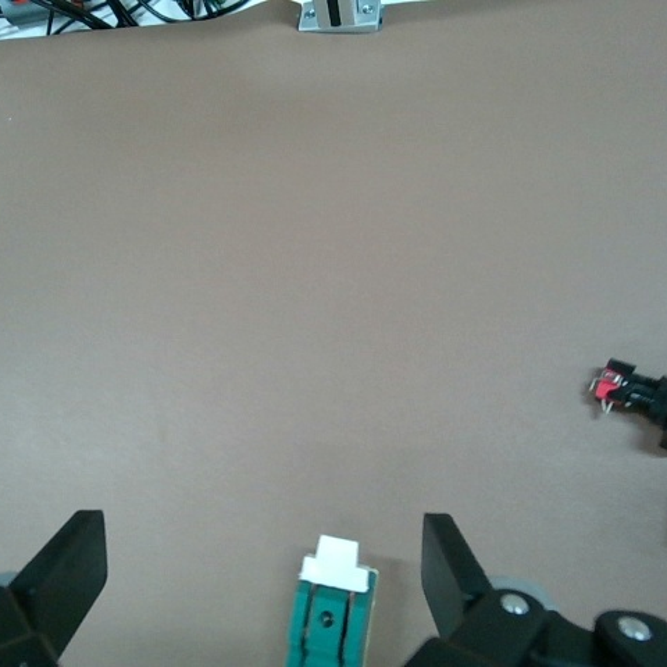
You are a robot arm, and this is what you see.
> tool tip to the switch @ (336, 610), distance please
It's 0.163 metres.
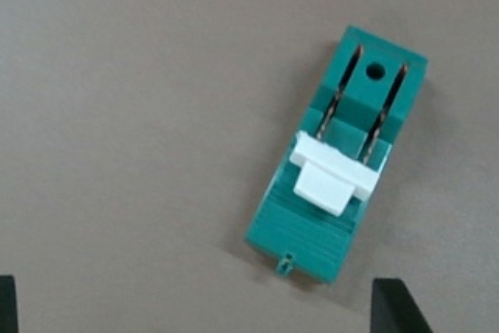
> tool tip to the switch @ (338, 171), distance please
It's 0.112 metres.
